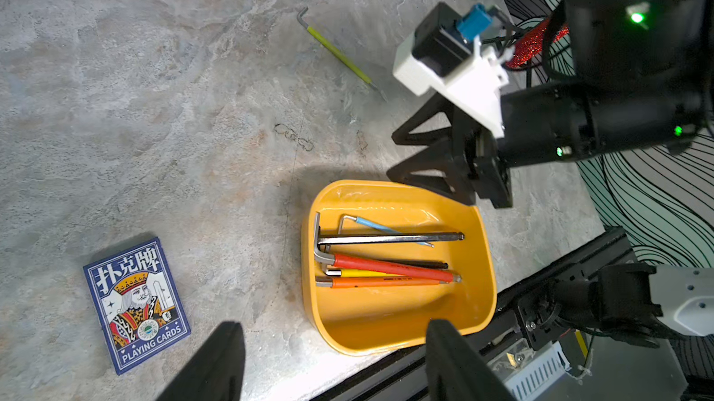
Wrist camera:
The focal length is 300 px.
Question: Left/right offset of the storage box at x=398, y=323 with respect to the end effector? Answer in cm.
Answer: right 7.6 cm

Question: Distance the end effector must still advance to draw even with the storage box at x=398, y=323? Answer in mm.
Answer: 177 mm

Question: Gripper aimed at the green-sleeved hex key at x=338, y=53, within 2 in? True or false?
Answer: true

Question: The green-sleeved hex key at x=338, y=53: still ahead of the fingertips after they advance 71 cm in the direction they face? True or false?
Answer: false

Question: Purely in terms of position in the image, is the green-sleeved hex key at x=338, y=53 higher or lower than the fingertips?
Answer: higher

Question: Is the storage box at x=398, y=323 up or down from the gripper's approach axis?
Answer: down

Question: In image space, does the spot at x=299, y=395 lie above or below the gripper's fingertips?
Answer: below

